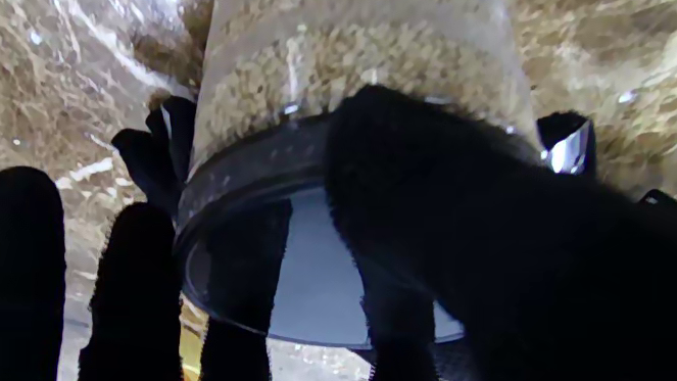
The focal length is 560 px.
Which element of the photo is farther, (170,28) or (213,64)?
(170,28)

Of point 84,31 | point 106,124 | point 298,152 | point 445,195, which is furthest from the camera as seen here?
point 106,124

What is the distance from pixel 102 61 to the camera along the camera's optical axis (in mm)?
196

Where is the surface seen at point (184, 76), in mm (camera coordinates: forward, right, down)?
(203, -57, -42)

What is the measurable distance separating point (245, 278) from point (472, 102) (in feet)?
0.206

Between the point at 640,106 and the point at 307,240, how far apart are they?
161 millimetres

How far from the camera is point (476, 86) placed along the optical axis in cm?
13.1

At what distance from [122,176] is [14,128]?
5.0 cm

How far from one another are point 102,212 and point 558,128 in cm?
21.3

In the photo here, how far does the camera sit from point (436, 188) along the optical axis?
0.261 ft

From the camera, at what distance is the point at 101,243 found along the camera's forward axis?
300mm

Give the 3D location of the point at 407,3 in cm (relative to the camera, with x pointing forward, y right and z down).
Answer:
(13.5, 1.5, -4.2)

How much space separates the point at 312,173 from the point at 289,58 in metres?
0.032

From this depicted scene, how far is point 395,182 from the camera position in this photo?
0.278 feet

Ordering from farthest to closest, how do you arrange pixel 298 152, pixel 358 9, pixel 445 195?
pixel 358 9 > pixel 298 152 > pixel 445 195

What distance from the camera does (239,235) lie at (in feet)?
0.381

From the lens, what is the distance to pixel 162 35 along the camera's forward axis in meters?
0.189

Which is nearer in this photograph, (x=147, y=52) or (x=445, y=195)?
(x=445, y=195)

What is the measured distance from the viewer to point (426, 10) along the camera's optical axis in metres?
0.136

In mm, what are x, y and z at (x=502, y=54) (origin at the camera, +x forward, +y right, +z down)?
(143, 37, -31)

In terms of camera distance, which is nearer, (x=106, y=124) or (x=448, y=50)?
(x=448, y=50)

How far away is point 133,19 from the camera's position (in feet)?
0.600

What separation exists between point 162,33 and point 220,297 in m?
0.102
